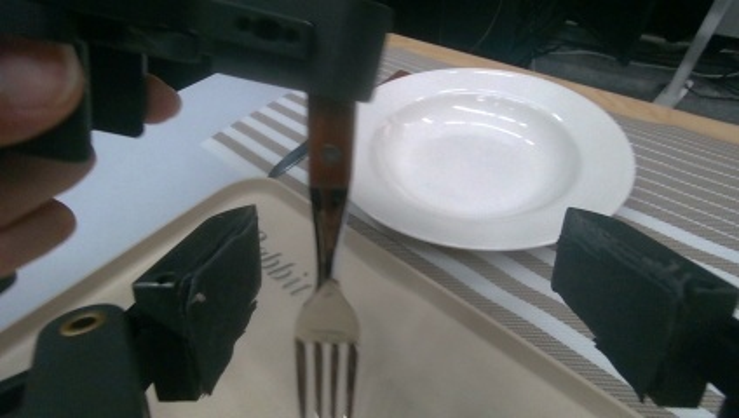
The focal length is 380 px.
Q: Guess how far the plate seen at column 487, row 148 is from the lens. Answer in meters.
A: 0.313 m
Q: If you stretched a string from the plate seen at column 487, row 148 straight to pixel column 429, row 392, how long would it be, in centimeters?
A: 20.0 cm
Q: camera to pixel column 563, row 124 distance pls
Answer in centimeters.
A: 29.6 cm
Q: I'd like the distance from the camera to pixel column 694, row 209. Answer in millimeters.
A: 261 mm
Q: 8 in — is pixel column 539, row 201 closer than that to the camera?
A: Nope
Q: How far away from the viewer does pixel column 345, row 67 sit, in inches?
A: 3.5 in
